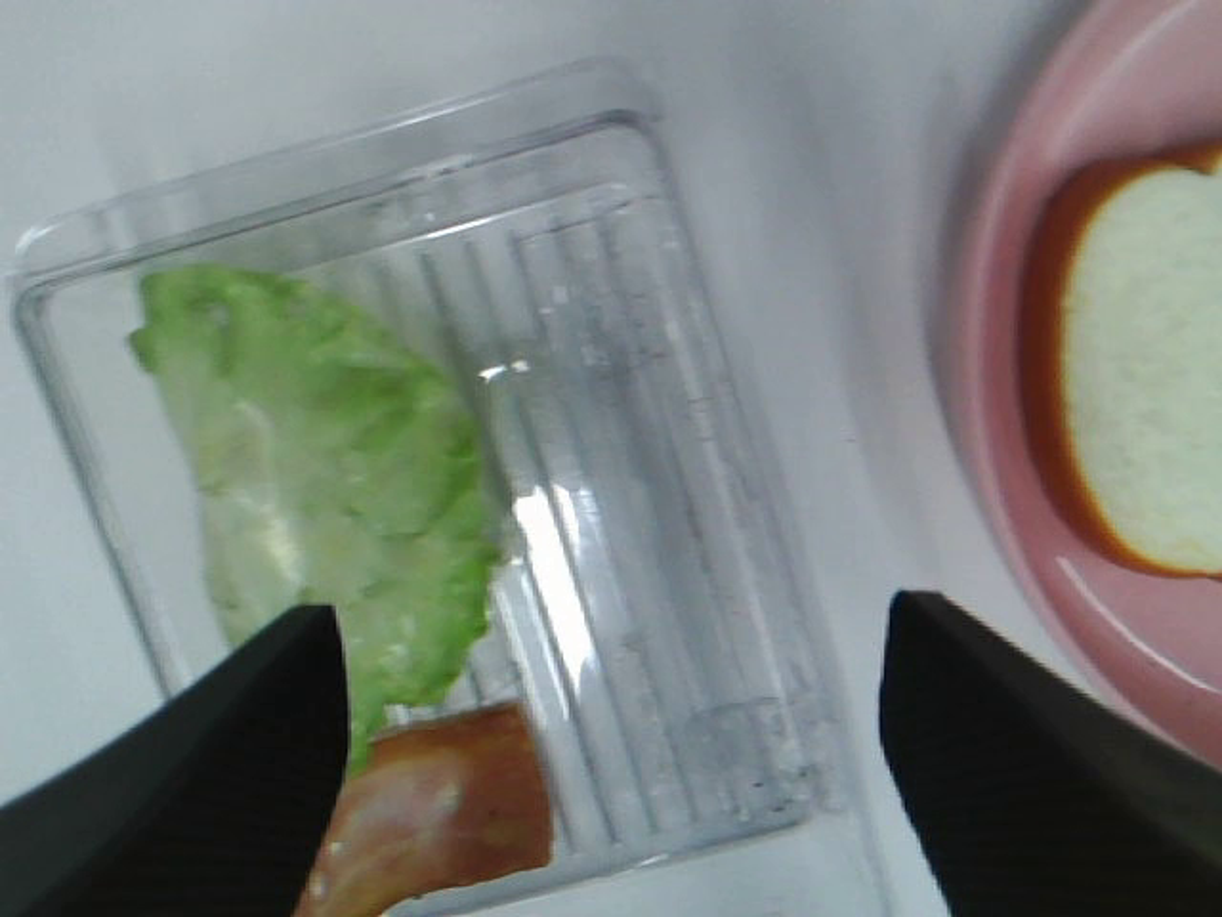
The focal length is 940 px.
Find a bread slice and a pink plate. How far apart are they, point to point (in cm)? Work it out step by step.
Bread slice: pixel (1121, 277), depth ≈ 20.6 cm
Pink plate: pixel (1131, 85), depth ≈ 21.4 cm
Gap across the image ≈ 4.5 cm
Depth gap = 21.4 - 20.6 = 0.8 cm
Total distance = √(gap across the image² + depth gap²) = √(4.5² + 0.8²) = 4.6 cm
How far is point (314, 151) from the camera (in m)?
0.227
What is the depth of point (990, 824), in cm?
9.3
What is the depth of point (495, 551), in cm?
21.5
